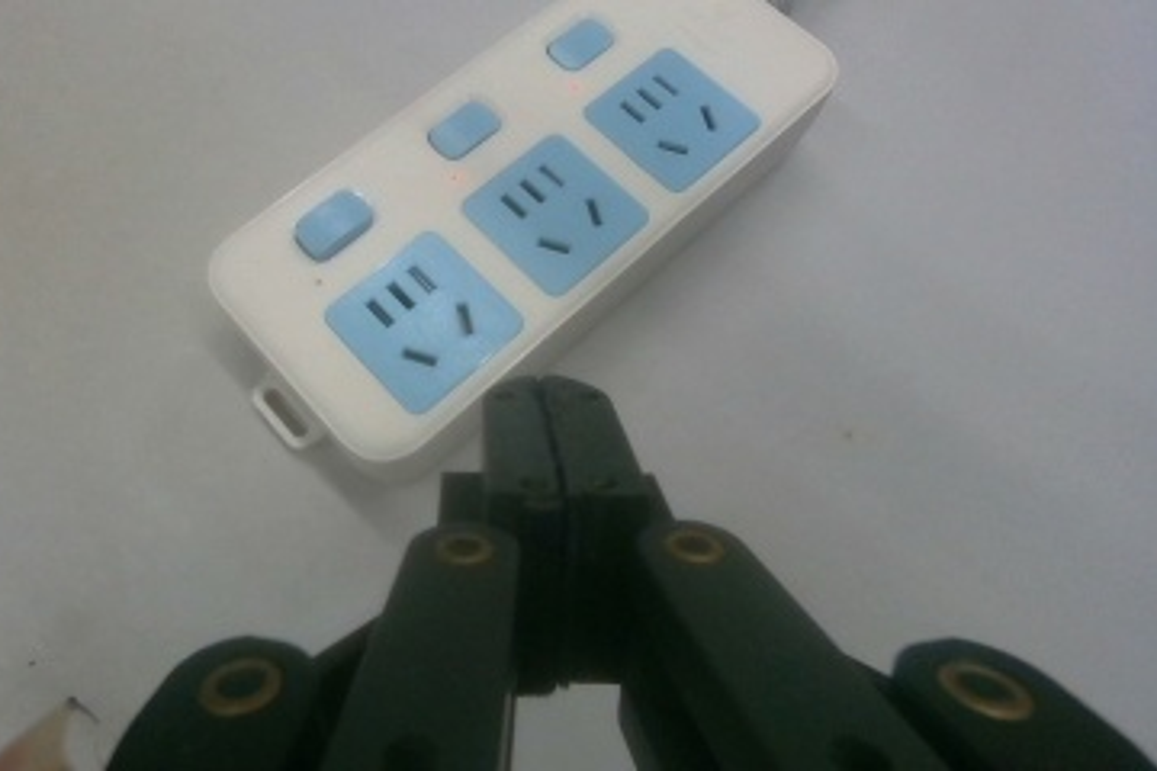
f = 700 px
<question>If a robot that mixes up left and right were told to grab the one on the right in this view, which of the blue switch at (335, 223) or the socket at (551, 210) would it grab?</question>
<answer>the blue switch</answer>
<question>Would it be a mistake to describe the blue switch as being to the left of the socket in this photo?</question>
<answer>no</answer>
